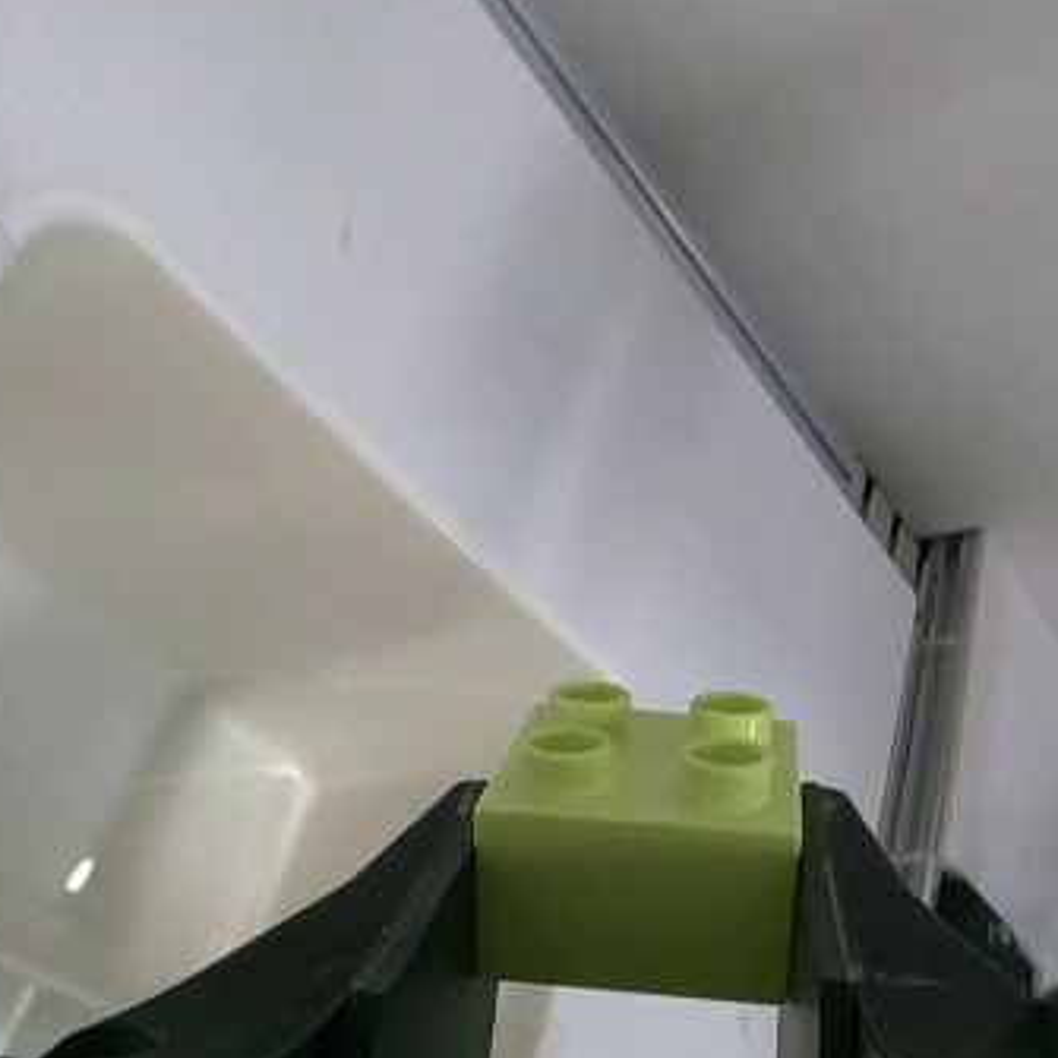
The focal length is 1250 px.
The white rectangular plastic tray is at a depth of 9.9 inches.
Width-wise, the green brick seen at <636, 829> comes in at 1.2 inches.
